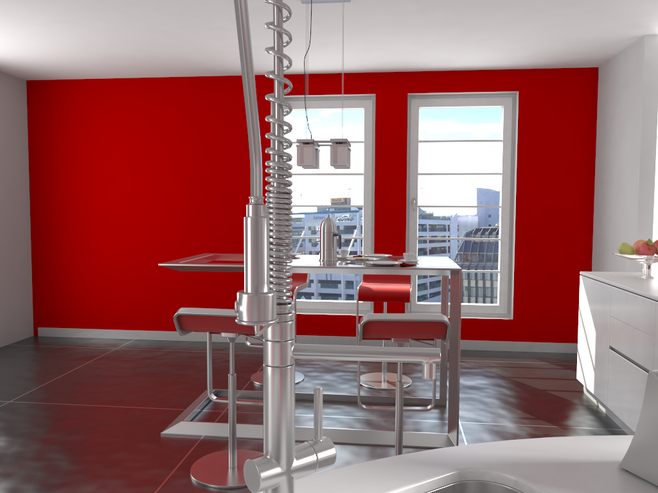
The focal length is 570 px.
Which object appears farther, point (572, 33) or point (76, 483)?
point (572, 33)

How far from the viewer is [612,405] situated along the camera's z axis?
11.3 feet

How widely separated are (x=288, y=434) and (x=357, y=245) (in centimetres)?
487

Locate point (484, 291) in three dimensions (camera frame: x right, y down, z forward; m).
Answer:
(1.49, 0.43, 5.46)

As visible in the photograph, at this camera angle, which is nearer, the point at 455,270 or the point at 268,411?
the point at 268,411

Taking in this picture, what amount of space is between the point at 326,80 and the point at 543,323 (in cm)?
306

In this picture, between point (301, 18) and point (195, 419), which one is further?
point (301, 18)

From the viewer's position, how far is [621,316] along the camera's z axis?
10.9 feet

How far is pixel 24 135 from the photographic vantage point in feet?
18.7

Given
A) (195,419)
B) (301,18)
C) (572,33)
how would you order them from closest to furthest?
(195,419)
(301,18)
(572,33)

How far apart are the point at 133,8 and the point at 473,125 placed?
3.15m

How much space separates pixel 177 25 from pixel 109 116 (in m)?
2.01

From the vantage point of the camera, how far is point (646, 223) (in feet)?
13.9

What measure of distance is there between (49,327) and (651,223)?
18.4 ft

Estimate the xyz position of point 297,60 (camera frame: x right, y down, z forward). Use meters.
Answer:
(-0.27, -1.61, 4.93)

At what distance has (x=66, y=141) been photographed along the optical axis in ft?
18.7

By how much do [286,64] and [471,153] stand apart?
1908 mm

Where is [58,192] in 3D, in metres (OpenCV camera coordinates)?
(-2.74, -0.55, 5.76)

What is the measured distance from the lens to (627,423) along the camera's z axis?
10.6 feet

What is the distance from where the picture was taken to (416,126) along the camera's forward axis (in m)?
5.42

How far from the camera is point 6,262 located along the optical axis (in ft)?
17.9

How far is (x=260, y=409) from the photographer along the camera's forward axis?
3.74 meters

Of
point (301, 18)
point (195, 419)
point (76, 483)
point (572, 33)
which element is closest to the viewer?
point (76, 483)
